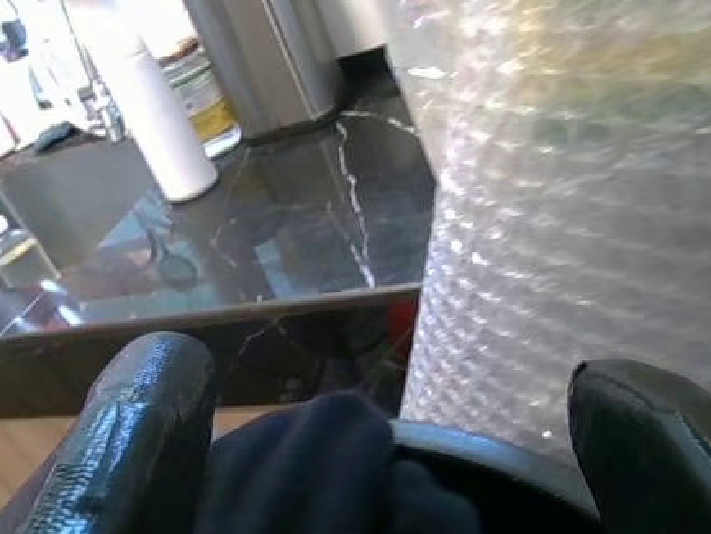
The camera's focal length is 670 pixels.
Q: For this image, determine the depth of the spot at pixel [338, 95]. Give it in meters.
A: approximately 0.679 meters
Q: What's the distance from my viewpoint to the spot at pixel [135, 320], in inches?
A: approximately 19.0 inches
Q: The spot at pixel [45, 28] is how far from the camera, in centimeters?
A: approximately 90.8 centimeters
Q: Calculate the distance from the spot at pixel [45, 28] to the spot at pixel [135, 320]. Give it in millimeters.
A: approximately 626 millimeters
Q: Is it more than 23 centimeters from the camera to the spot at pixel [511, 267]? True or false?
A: false
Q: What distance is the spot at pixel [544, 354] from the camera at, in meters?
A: approximately 0.162 meters
